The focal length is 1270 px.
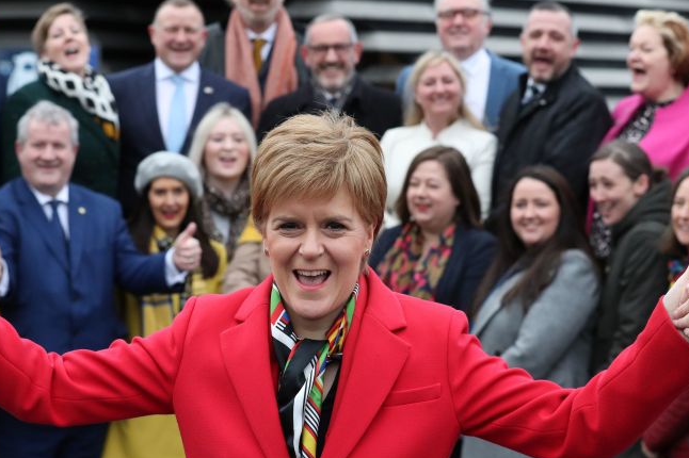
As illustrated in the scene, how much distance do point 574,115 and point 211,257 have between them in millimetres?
1730

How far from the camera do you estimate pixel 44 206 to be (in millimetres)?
4984

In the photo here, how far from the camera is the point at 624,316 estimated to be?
466cm

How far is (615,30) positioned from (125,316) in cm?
811

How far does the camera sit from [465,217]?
201 inches

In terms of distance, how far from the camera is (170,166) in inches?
203

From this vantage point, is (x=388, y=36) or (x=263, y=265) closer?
(x=263, y=265)

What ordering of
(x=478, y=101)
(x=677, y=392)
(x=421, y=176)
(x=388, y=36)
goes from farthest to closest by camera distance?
(x=388, y=36) > (x=478, y=101) > (x=421, y=176) > (x=677, y=392)

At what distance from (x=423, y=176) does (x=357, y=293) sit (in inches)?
98.2

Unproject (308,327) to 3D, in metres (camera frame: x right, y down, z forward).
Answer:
(-0.07, 0.20, 2.53)

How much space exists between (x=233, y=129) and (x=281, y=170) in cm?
301

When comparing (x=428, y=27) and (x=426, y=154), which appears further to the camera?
(x=428, y=27)

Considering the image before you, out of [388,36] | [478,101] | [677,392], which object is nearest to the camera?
[677,392]

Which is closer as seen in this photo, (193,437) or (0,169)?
(193,437)

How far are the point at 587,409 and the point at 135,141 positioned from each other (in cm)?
367

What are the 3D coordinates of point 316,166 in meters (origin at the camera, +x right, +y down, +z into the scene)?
(-0.05, -0.12, 2.39)

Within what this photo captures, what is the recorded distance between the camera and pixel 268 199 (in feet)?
8.00

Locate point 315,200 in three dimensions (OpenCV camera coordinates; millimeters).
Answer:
(-56, -53, 2404)

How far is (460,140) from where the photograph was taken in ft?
18.3

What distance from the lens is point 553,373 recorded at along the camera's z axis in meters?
4.75

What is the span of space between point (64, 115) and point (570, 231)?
6.62 ft

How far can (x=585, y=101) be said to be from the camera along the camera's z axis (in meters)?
5.63

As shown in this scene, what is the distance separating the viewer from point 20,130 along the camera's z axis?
4.99 m
